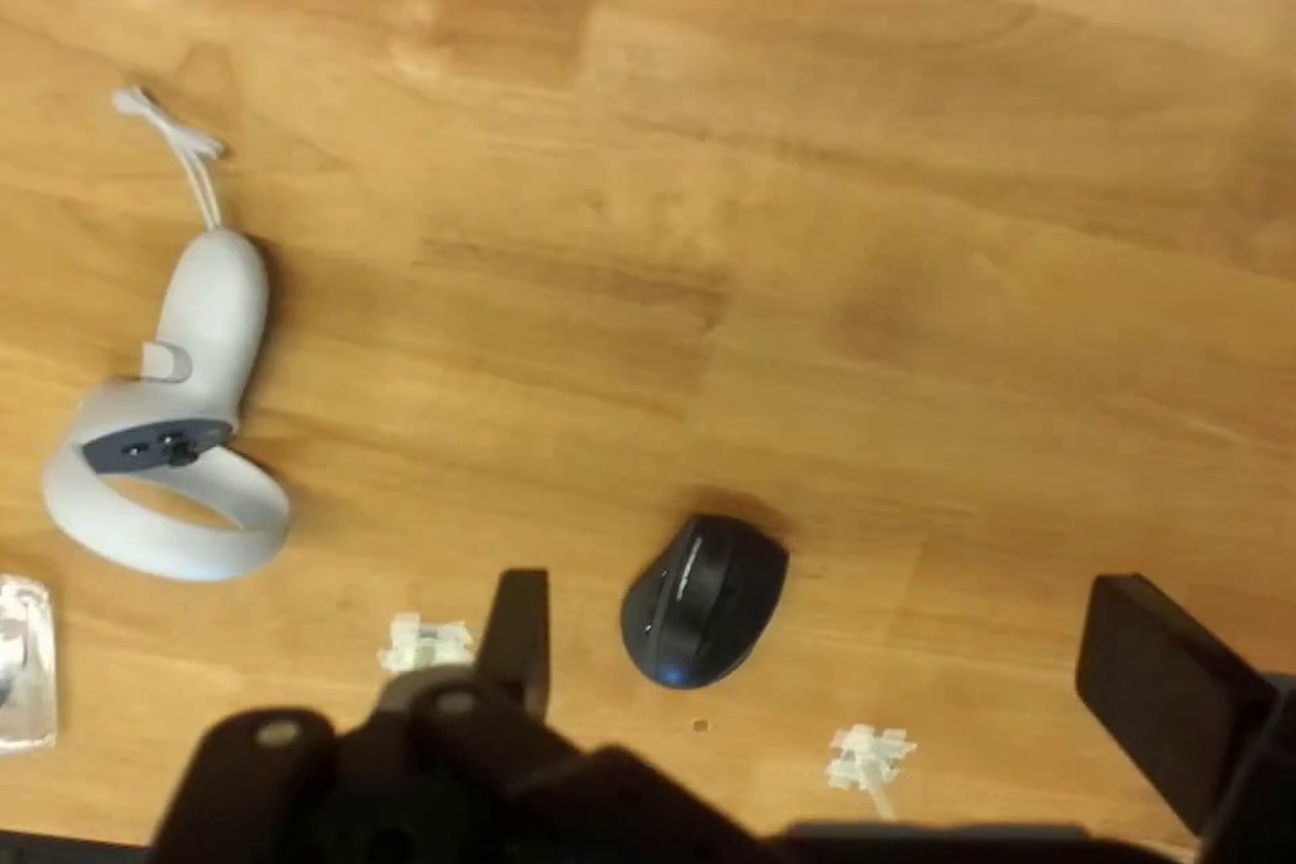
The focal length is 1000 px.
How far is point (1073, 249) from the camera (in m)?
0.42
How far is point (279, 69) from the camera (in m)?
0.38
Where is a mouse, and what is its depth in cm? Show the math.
Location: (700, 603)
Opposite edges: (644, 675), (763, 533)
Size in the image = √((763 - 644)² + (675 - 533)²) = 185 px
Physical size ≈ 9.1 cm
Depth = focal length · physical size / size in the image = 1000 · 9.1 / 185 = 49.2 cm
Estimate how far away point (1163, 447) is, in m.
0.47
